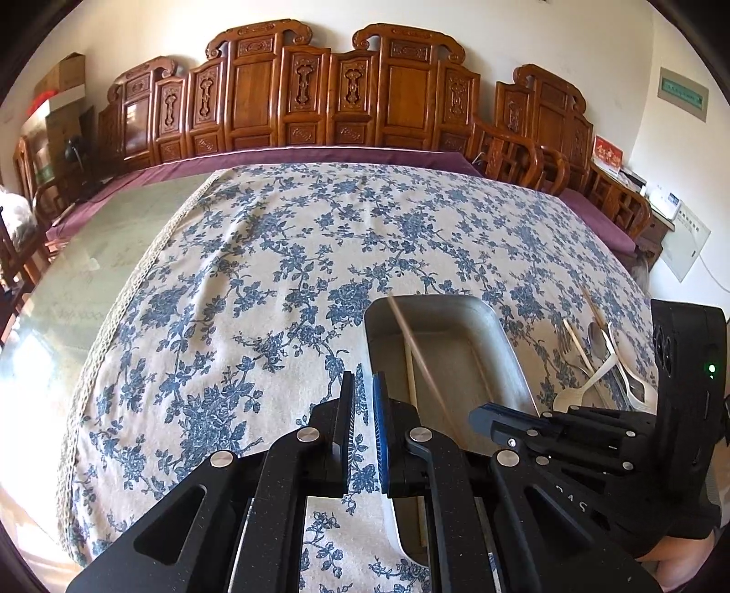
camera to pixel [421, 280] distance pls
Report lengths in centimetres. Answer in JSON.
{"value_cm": 34.1}

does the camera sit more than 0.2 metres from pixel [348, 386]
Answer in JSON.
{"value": false}

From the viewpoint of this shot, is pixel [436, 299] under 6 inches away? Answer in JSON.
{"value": false}

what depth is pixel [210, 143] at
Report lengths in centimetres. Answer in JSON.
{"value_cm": 103.1}

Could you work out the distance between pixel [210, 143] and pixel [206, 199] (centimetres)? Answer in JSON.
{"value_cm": 94.2}

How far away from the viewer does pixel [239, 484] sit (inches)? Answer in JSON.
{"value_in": 2.4}

